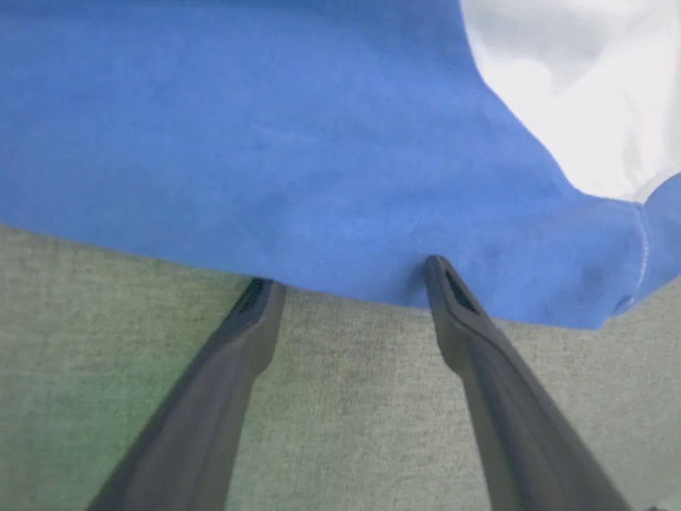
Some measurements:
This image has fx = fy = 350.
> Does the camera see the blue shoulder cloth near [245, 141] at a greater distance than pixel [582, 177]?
no
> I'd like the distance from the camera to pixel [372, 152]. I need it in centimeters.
It's 11.6 centimeters away.
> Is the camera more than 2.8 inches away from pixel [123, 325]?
yes
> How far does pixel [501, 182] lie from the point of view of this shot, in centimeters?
Pixel [501, 182] sits about 13.4 centimeters away.
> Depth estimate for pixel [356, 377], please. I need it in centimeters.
Somewhere near 11.7 centimeters.
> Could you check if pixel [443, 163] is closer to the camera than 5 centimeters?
no
